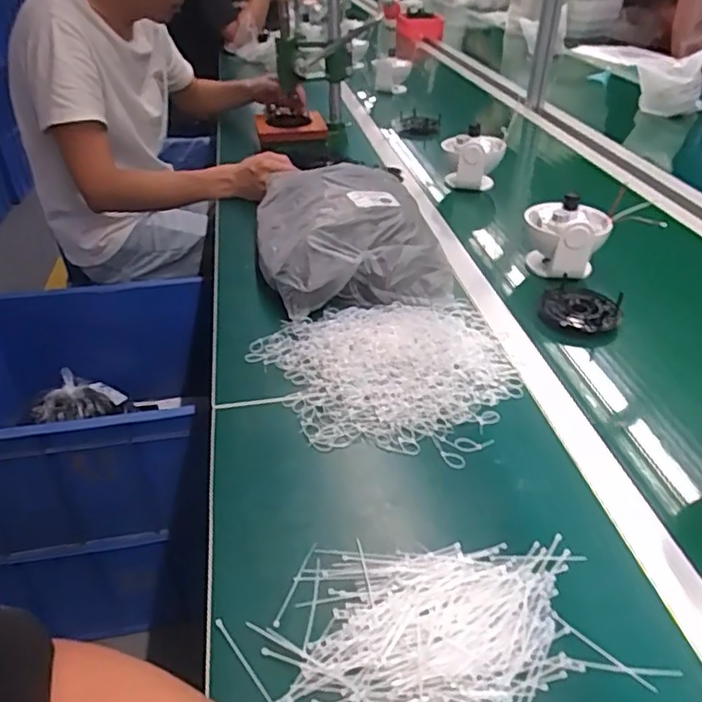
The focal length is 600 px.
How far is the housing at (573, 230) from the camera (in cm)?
87.5
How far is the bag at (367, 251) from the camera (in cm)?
89.2
